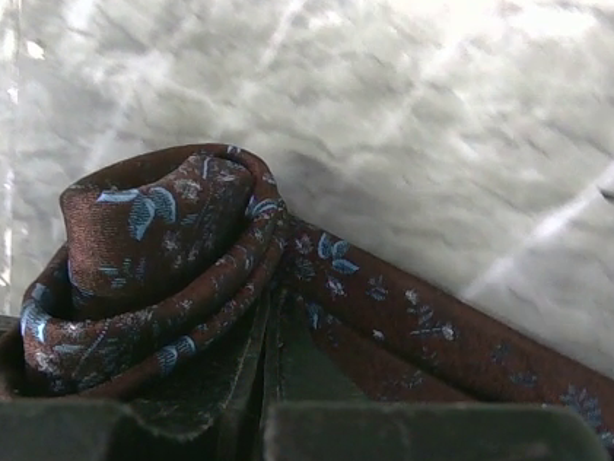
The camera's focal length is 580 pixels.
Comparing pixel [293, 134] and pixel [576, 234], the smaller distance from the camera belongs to pixel [576, 234].
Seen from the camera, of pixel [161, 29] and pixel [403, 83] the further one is pixel [161, 29].
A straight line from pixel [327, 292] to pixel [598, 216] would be 2.5 in long.
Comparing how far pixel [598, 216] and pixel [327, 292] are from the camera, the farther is pixel [327, 292].
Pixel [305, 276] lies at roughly 5.7 in from the camera.
